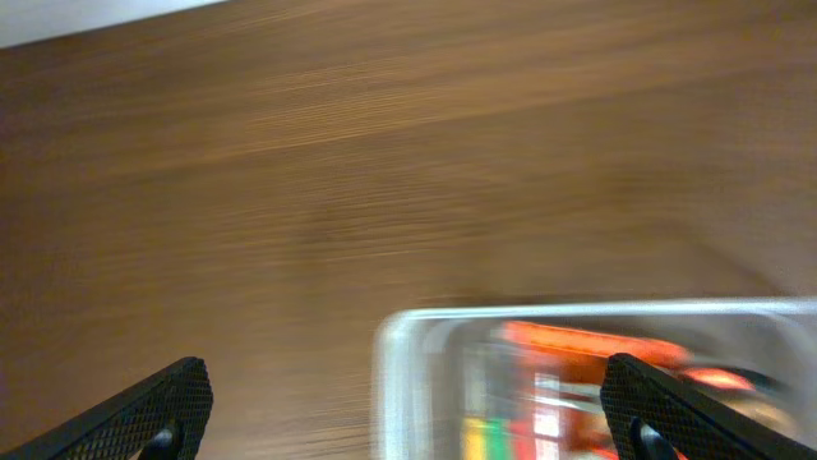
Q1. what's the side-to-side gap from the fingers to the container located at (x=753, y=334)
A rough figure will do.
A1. right by 10 in

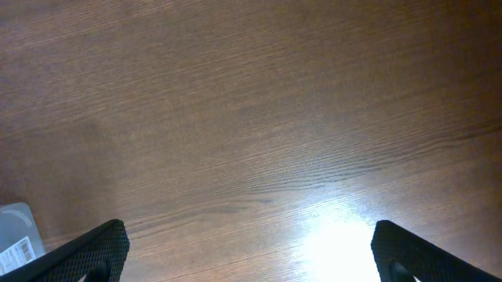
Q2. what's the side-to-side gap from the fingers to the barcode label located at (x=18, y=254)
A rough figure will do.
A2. left by 11 in

